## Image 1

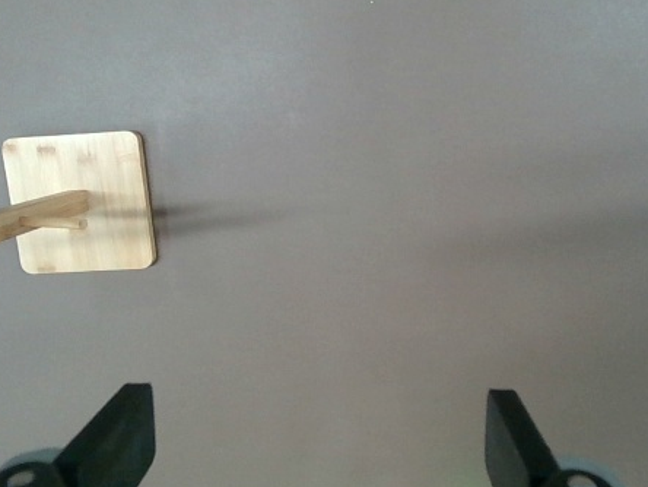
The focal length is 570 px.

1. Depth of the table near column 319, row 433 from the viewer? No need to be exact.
0.71 metres
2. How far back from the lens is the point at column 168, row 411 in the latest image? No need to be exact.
0.73 metres
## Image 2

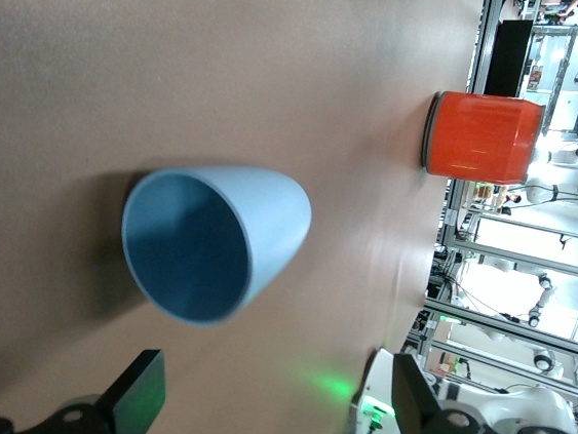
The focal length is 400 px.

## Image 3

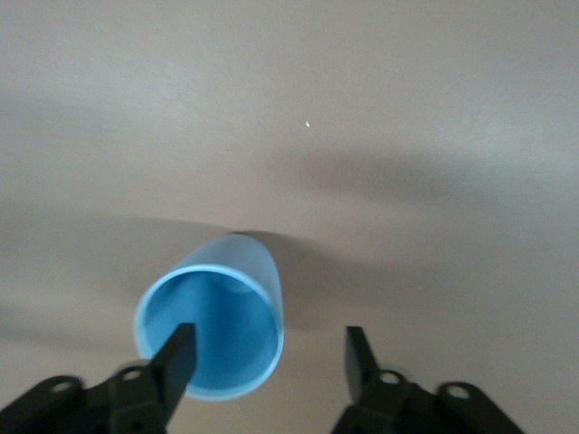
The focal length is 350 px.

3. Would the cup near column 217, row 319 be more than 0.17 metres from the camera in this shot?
Yes
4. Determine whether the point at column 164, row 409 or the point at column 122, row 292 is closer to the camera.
The point at column 164, row 409
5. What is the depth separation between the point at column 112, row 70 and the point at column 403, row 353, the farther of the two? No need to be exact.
0.06 metres
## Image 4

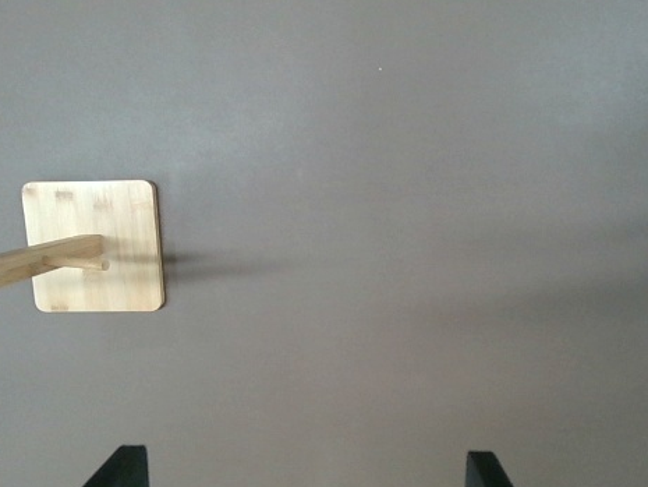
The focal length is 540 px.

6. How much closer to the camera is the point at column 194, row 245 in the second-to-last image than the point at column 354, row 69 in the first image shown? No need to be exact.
0.32 metres
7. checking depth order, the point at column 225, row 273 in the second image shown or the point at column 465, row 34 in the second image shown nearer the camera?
The point at column 225, row 273 in the second image shown
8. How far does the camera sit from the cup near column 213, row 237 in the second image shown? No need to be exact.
0.25 metres
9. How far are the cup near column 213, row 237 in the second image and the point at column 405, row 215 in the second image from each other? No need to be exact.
0.63 metres
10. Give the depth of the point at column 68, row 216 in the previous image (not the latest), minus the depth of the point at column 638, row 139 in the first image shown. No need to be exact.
-0.32 metres
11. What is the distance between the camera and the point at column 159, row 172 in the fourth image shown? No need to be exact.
0.66 metres
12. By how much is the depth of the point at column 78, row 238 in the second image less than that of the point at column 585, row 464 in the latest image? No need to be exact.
0.49 metres
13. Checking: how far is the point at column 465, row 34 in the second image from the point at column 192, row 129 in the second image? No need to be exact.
0.96 metres
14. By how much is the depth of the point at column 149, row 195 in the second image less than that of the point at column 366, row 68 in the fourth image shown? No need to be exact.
0.42 metres
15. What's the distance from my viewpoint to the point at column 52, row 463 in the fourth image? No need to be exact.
0.71 metres
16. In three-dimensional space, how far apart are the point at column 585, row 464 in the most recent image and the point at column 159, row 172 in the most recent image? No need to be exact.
0.66 metres
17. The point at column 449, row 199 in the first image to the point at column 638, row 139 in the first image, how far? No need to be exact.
0.22 metres
